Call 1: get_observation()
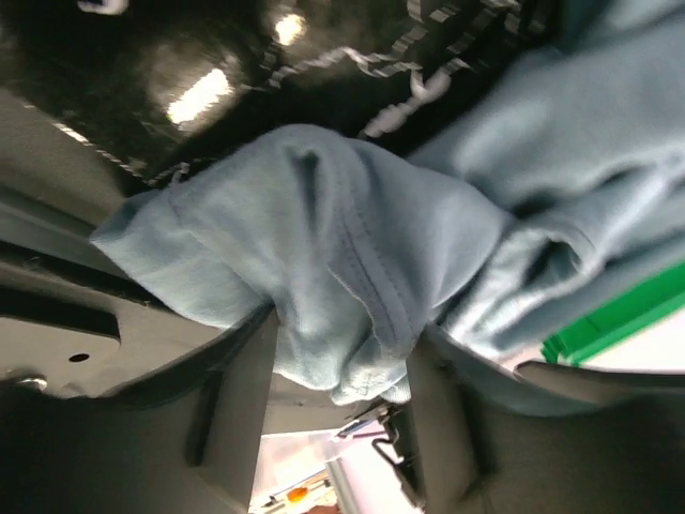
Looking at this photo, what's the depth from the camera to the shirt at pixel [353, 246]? 0.114 m
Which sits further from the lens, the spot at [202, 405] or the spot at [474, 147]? The spot at [474, 147]
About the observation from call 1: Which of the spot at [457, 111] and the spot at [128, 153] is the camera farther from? The spot at [457, 111]
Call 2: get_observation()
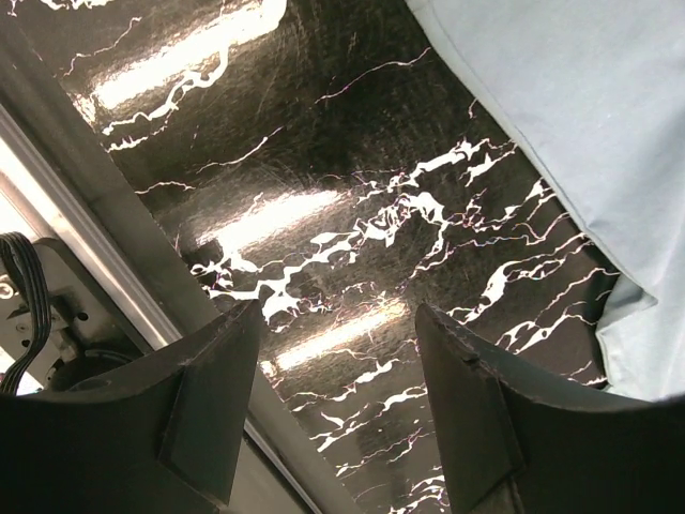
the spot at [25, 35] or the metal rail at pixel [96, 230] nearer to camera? The spot at [25, 35]
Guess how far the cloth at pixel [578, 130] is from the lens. 0.252 m
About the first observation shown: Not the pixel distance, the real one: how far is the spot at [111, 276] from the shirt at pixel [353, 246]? 0.081 m
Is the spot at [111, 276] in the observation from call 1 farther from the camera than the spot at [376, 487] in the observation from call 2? No
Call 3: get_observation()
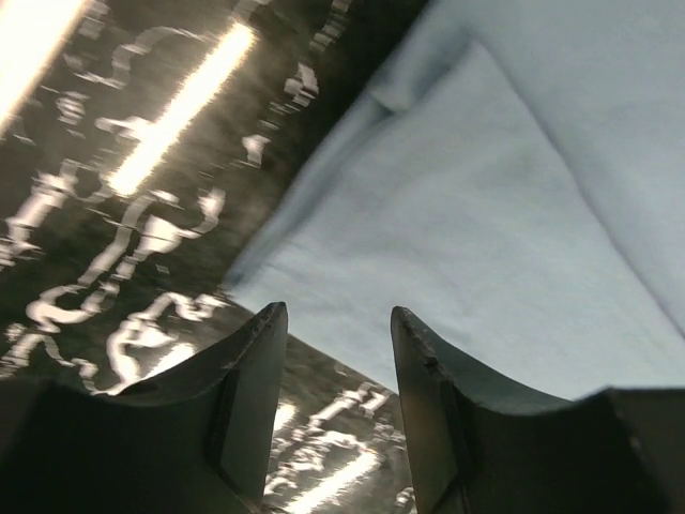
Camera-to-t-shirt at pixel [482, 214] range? 0.192 m
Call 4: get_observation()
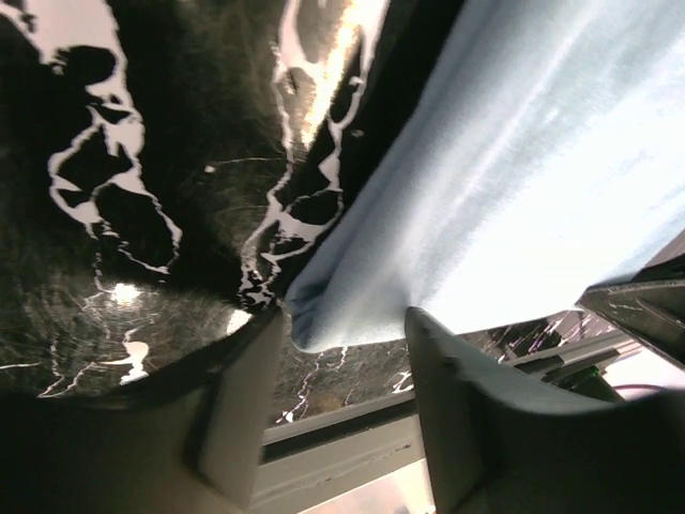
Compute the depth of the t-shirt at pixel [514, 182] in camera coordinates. 0.142 m
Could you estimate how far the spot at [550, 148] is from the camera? 0.138 m
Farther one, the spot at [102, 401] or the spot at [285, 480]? The spot at [285, 480]
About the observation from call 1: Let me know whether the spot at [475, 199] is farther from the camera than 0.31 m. No
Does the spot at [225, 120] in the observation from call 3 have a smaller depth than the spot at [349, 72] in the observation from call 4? No
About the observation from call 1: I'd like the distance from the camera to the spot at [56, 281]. 0.124 m
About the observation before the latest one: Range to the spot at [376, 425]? 0.270 m
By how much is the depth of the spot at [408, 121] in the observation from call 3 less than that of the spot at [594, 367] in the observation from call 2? 0.169 m
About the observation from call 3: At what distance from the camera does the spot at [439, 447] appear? 0.080 m
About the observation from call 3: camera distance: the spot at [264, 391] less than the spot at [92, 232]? Yes
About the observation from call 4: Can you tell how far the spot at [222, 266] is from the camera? 0.123 m
